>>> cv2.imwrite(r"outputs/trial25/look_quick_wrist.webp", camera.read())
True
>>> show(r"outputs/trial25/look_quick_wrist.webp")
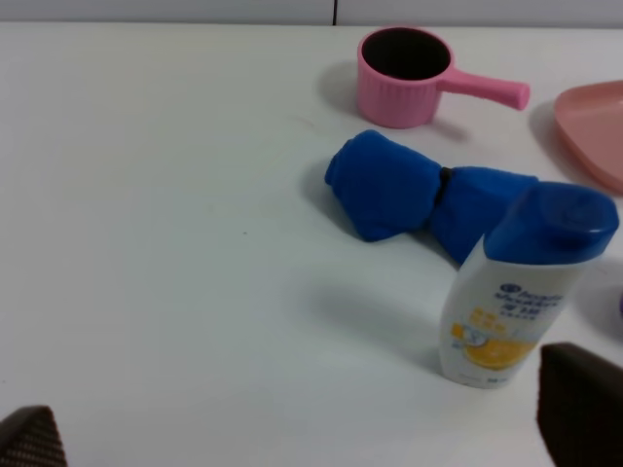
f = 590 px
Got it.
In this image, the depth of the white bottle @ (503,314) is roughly 317 mm.
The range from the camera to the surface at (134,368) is 401 mm.
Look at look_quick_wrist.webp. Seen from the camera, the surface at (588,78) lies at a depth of 642 mm.
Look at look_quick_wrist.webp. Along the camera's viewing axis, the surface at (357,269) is 464 mm out.
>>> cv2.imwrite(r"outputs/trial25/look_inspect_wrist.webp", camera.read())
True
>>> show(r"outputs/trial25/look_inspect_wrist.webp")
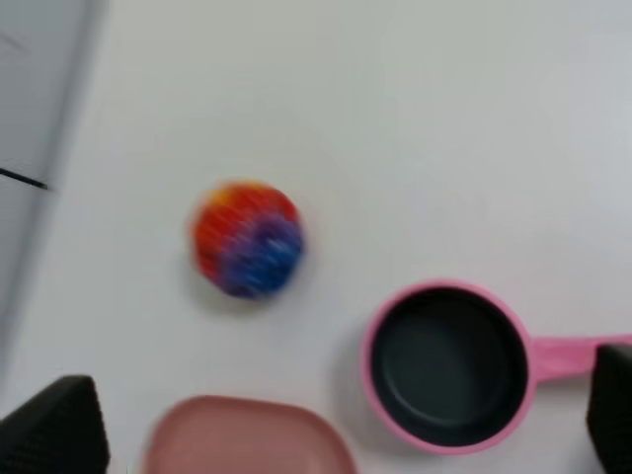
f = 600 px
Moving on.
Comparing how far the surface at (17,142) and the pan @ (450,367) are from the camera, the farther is the surface at (17,142).
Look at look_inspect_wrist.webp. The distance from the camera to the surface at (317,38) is 395 mm.
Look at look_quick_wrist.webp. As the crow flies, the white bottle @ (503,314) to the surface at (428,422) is 110 mm.
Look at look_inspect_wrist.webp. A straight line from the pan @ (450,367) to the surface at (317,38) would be 225 mm long.
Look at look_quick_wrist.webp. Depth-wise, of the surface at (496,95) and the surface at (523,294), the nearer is the surface at (523,294).
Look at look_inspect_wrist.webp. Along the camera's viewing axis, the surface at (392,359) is 349 mm out.
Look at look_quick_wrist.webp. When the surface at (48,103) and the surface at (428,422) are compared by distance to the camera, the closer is the surface at (428,422).
